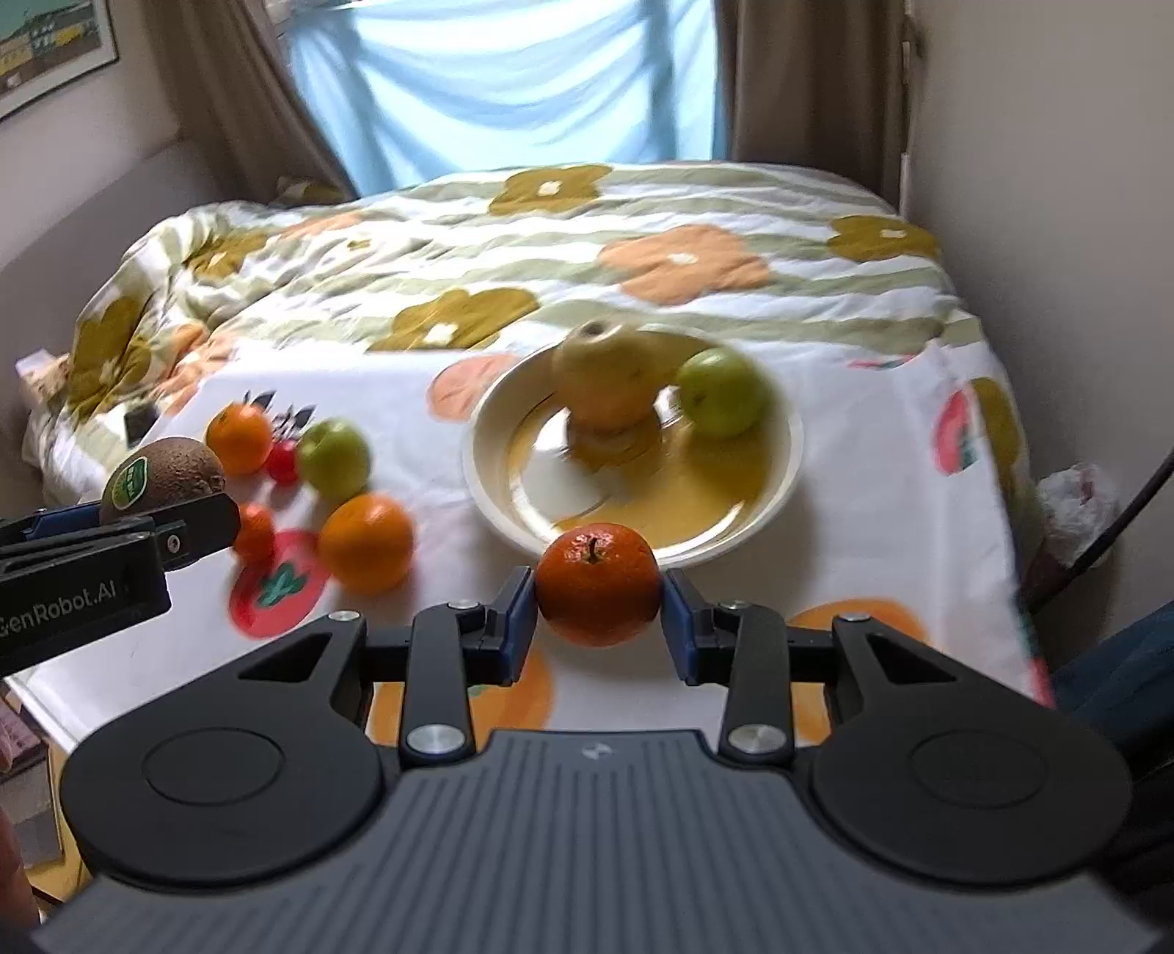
[request] Which of the tangerine at 596,581 or the green apple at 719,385 would a wiper moving downward from the image's top border reach sooner?
[reply] the green apple
[request] If the items were listed from top to bottom as they appear in the image, would the tangerine at 596,581 come before the green apple?
[reply] no
[request] Which of the tangerine at 596,581 or the green apple would a ball rolled straight from the camera at constant speed hit first, if aimed at each in turn?
[reply] the tangerine
